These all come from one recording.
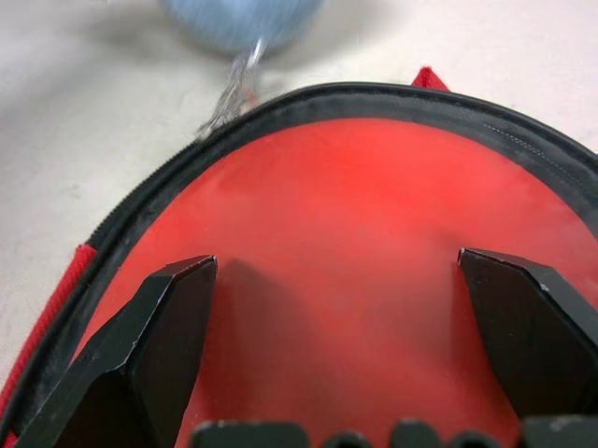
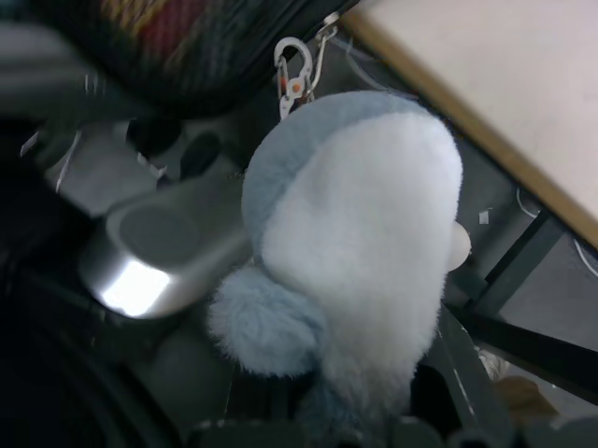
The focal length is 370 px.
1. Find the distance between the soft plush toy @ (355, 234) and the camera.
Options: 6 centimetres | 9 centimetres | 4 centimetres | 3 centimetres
6 centimetres
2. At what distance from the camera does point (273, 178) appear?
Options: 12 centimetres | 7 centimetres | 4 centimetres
7 centimetres
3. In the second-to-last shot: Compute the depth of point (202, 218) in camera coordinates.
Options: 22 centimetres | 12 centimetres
12 centimetres
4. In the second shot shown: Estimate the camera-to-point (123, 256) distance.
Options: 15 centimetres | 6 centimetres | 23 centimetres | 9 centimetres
23 centimetres
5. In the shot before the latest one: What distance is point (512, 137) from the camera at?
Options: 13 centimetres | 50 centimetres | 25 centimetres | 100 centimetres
13 centimetres
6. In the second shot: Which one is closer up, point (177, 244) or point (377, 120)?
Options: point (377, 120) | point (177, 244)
point (377, 120)
